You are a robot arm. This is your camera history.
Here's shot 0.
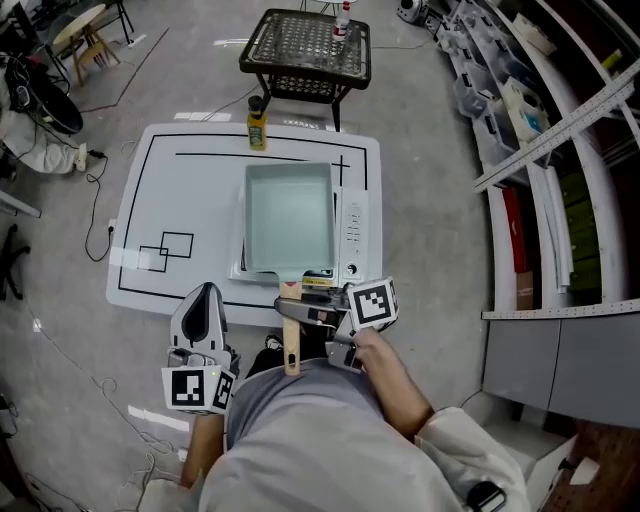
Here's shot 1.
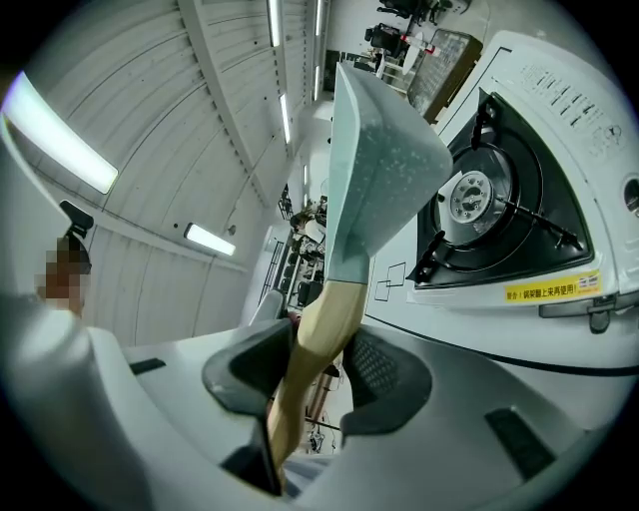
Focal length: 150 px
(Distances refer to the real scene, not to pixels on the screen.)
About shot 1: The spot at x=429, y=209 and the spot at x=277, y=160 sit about 4.74 m from each other.
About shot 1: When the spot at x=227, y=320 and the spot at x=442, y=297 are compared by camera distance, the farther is the spot at x=227, y=320.
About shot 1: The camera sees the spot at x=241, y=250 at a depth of 3.61 m.
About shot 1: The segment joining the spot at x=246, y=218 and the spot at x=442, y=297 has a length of 3.95 m.
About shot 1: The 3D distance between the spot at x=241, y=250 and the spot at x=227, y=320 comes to 1.97 m.
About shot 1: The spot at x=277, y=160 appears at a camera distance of 3.91 m.
